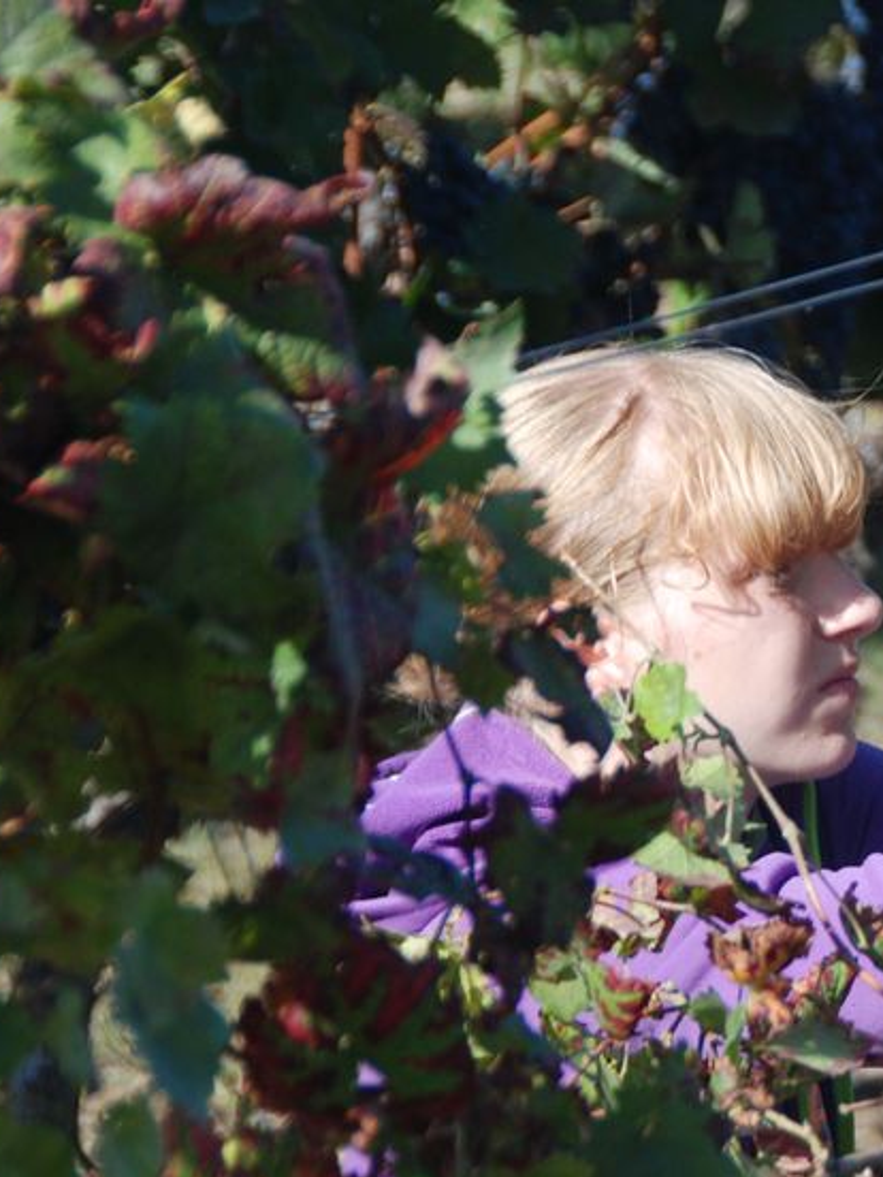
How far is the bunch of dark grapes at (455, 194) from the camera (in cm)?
582.5
